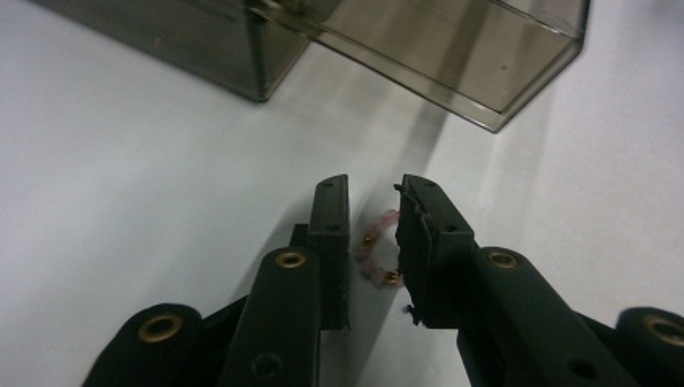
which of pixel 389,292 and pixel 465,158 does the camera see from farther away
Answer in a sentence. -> Comparing pixel 465,158 and pixel 389,292, the more distant object is pixel 465,158.
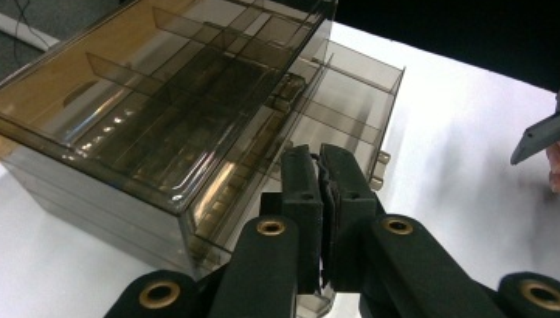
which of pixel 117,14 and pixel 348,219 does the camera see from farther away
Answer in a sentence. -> Comparing pixel 348,219 and pixel 117,14, the more distant object is pixel 117,14.
